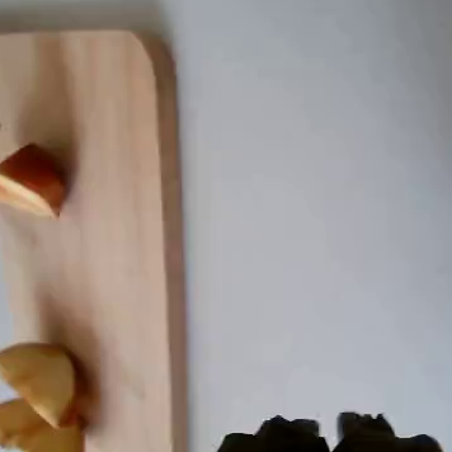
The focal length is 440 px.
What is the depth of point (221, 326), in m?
0.177
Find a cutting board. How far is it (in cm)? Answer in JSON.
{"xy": [94, 274], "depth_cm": 21.8}
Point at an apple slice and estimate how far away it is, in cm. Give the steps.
Location: (38, 370)
Edges: (13, 345), (74, 403)
Size in pixels = √((74 - 13)² + (403 - 345)²) = 84 px
Actual size ≈ 4.8 cm
Depth = focal length · actual size / size in pixels = 440 · 4.8 / 84 = 25.1 cm
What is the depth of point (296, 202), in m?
0.137
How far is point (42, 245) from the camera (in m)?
0.245
